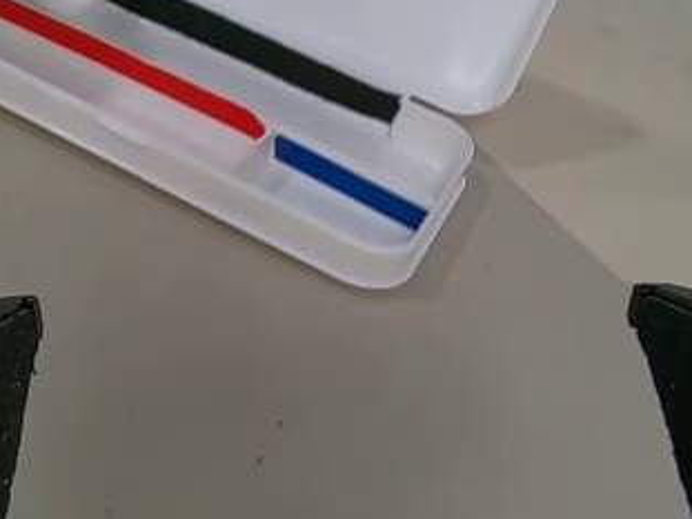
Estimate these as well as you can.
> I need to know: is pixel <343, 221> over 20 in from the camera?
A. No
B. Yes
A. No
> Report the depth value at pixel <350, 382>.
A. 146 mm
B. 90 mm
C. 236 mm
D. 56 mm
C. 236 mm
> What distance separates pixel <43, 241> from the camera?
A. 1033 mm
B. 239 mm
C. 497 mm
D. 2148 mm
B. 239 mm
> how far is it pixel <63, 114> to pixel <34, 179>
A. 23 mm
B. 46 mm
A. 23 mm
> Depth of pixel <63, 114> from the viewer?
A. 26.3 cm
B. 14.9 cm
A. 26.3 cm
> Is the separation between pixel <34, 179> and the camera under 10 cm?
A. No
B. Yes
A. No
